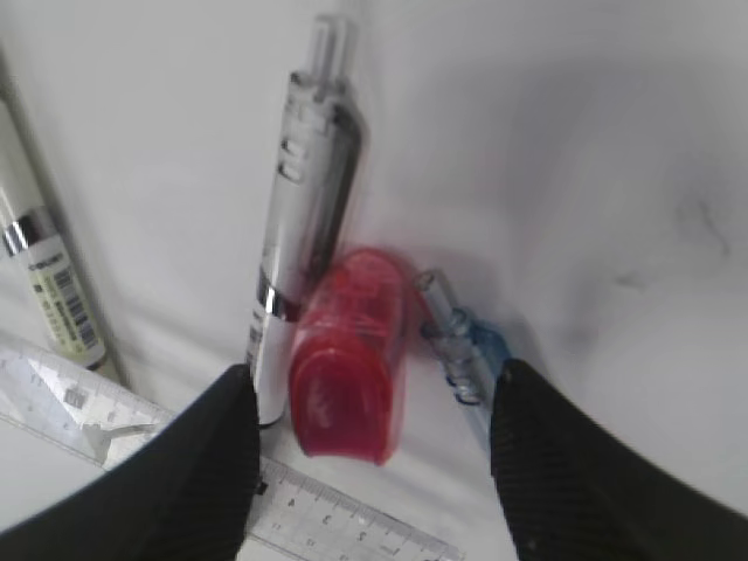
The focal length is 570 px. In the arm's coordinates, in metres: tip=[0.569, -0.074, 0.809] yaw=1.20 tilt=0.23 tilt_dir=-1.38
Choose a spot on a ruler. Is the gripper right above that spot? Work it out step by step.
Ruler: pixel (292, 513)
Going straight down, the gripper lands at: (370, 378)
Error right in the picture ≈ -0.019 m
Error up in the picture ≈ -0.049 m
Picture right, in the arm's axes = (cos(yaw), sin(yaw)) = (cos(1.20), sin(1.20)) = (0.362, 0.932)
Picture up, in the arm's axes = (-sin(yaw), cos(yaw)) = (-0.932, 0.362)
Move = error right × picture right + error up × picture up = -0.019 × (0.362, 0.932) + (-0.049) × (-0.932, 0.362) = (0.039, -0.035) m
Target = tip + move = (0.569, -0.074) + (0.039, -0.035) = (0.608, -0.109) m
Length of the move = √(0.039² + (-0.035)²) = 0.052 m
Lined up (within 0.02 m)? 0.052 ≥ 0.02, so no
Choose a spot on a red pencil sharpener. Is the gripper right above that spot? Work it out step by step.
Red pencil sharpener: pixel (347, 357)
Going straight down, the gripper lands at: (370, 378)
Error right in the picture ≈ -0.001 m
Error up in the picture ≈ 0.019 m
Picture right, in the arm's axes = (cos(yaw), sin(yaw)) = (cos(1.20), sin(1.20)) = (0.362, 0.932)
Picture up, in the arm's axes = (-sin(yaw), cos(yaw)) = (-0.932, 0.362)
Move = error right × picture right + error up × picture up = -0.001 × (0.362, 0.932) + 0.019 × (-0.932, 0.362) = (-0.018, 0.006) m
Target = tip + move = (0.569, -0.074) + (-0.018, 0.006) = (0.551, -0.068) m
Length of the move = √((-0.018)² + 0.006²) = 0.019 m
Lined up (within 0.02 m)? 0.019 < 0.02, so yes
